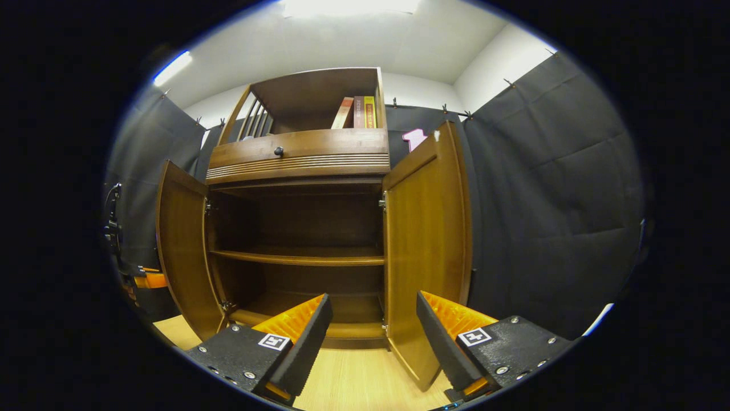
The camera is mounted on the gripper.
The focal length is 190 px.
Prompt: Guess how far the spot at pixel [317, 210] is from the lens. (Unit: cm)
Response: 83.2cm

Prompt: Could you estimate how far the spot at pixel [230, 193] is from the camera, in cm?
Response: 54.3cm

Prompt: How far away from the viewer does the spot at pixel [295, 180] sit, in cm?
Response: 45.7cm

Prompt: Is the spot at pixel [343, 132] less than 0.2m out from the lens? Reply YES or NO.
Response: NO

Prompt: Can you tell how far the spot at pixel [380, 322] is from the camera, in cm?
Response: 54.1cm

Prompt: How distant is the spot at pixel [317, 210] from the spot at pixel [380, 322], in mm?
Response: 610mm

